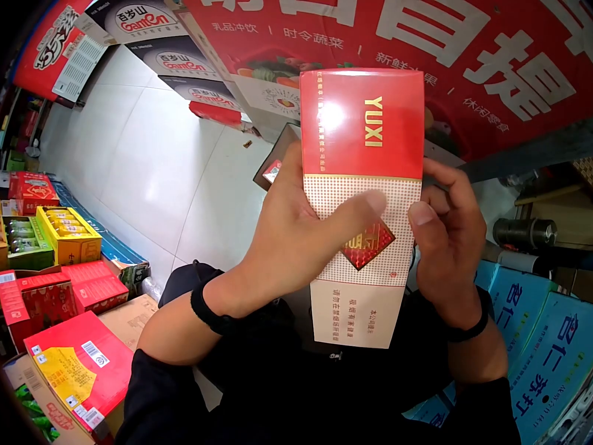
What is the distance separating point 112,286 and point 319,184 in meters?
0.761

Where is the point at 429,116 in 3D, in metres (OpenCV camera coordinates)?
(0.161, -0.132, 0.225)

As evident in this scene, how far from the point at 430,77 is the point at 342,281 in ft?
0.705

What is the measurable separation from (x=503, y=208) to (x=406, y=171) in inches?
36.62

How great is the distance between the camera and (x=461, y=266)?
0.141 meters

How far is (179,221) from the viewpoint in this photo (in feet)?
2.497

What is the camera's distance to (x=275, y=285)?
6.65 inches

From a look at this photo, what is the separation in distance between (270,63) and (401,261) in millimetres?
287

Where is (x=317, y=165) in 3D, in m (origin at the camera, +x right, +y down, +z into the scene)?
(0.015, -0.041, 0.161)

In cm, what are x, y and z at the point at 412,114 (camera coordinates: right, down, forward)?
(7.5, -7.2, 12.5)

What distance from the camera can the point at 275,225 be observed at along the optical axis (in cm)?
16.8

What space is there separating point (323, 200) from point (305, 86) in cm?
8.6

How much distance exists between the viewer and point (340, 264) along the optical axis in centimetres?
18.8

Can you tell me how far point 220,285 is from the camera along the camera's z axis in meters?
0.191

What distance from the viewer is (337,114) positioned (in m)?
0.142

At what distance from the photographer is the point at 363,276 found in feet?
0.609

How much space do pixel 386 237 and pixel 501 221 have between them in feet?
2.714

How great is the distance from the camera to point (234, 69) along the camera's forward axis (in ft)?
0.973
